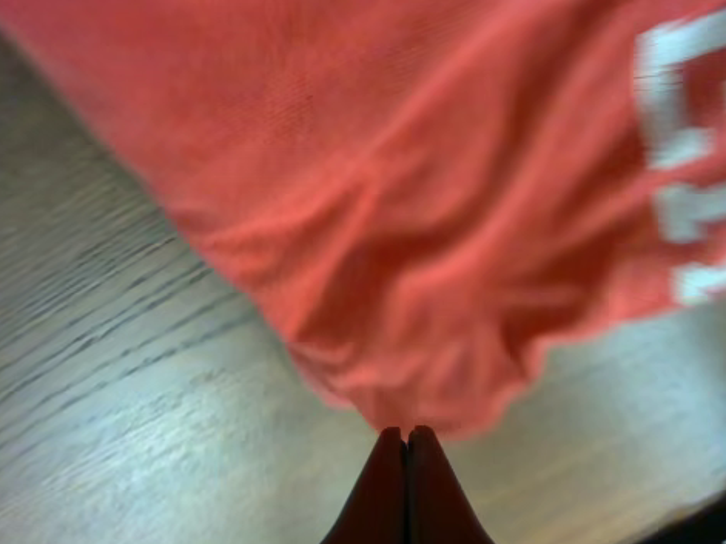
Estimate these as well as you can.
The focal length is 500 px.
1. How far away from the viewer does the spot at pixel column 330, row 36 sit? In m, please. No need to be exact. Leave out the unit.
0.09
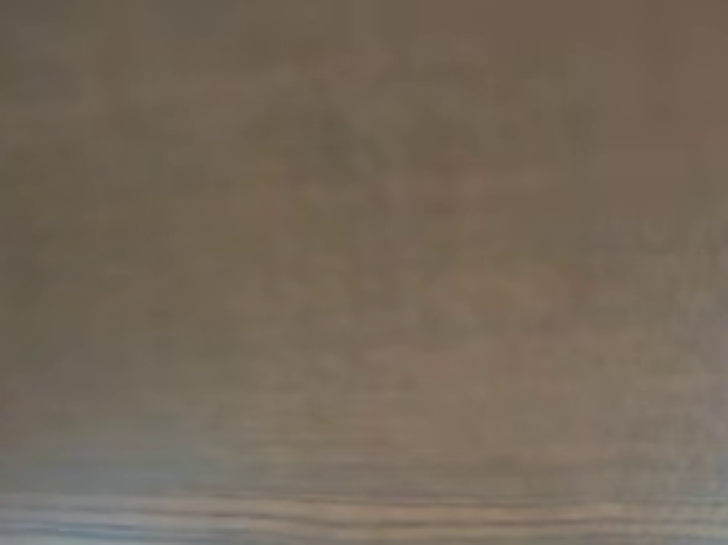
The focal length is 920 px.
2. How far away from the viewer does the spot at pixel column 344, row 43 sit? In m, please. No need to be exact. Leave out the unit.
0.32
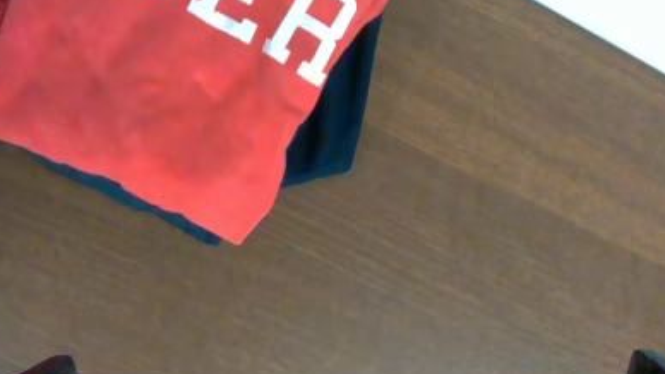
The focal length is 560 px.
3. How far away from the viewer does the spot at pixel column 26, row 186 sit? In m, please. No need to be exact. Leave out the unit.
0.36
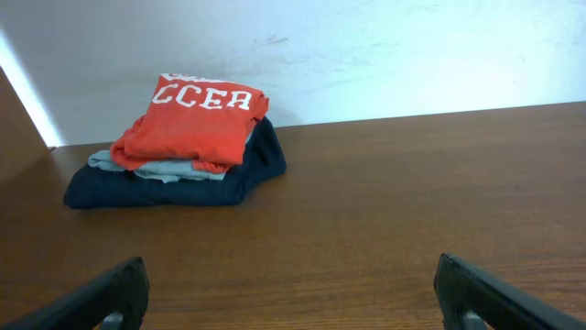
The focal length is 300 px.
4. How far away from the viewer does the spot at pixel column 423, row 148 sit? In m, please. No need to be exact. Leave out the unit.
0.48
